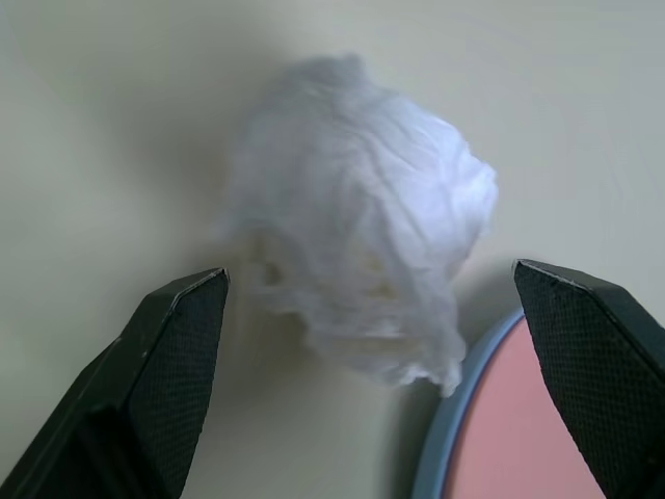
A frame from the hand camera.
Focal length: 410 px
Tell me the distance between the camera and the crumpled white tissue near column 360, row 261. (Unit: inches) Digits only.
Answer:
3.4
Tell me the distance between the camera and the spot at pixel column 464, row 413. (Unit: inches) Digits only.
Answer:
4.9
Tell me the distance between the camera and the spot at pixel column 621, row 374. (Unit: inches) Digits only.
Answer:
2.5
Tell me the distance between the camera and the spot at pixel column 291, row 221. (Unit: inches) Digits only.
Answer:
3.5
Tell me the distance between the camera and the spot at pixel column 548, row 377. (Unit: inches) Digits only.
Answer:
3.4
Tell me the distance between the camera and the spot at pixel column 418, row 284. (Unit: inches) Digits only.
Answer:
3.4
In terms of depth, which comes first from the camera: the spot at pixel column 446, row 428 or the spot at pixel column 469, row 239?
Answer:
spot at pixel column 469, row 239
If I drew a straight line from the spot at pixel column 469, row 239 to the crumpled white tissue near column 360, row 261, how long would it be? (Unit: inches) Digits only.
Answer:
1.3
